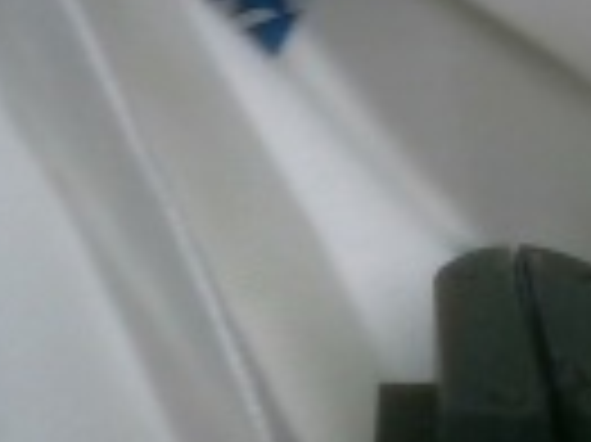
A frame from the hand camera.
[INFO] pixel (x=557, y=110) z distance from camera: 12 cm
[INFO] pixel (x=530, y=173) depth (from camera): 13 cm
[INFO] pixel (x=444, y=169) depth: 13 cm
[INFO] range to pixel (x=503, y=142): 13 cm
